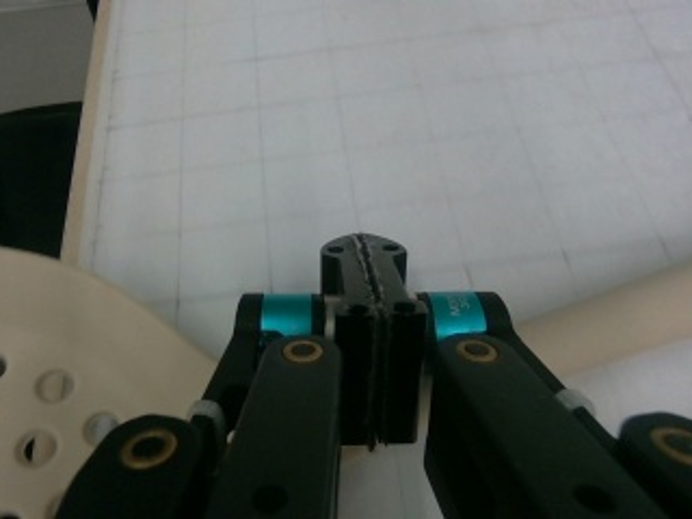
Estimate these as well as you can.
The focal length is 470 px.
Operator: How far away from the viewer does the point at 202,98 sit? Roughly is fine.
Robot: 14 centimetres
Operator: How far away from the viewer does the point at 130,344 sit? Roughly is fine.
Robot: 10 centimetres
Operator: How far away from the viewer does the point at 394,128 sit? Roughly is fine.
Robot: 13 centimetres
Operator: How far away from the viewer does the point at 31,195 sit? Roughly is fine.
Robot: 22 centimetres
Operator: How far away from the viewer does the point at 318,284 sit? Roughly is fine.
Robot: 10 centimetres
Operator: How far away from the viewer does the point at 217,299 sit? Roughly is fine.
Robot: 11 centimetres
